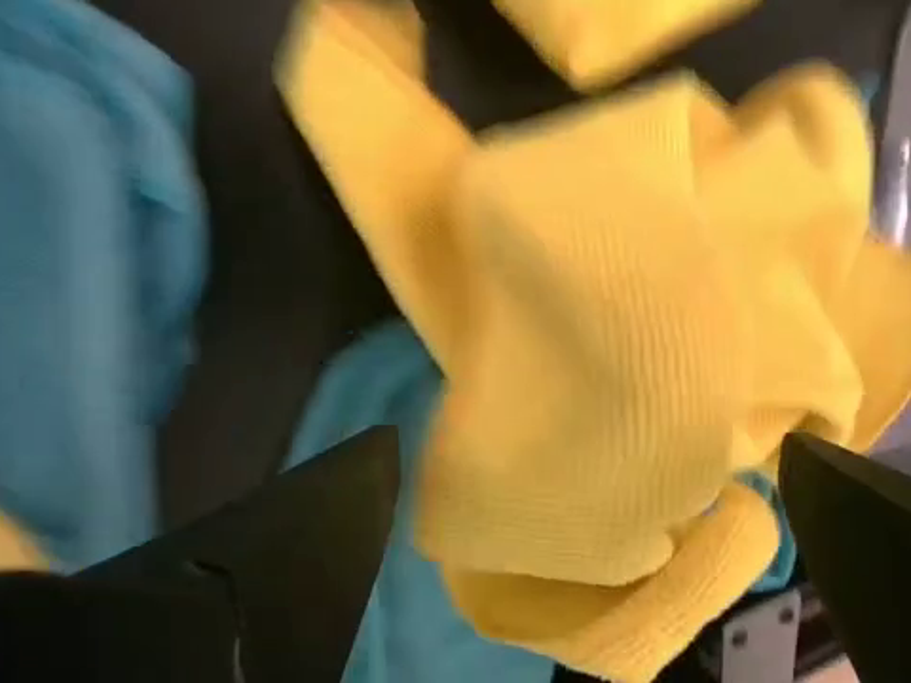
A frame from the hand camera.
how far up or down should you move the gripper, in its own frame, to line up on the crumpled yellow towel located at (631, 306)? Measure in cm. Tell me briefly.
1.9 cm up in the wrist view.
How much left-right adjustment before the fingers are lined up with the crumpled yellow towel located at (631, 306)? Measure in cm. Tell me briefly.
It comes to 0.8 cm to the right.
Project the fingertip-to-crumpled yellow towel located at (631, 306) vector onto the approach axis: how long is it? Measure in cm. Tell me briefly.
Approx. 2.6 cm.
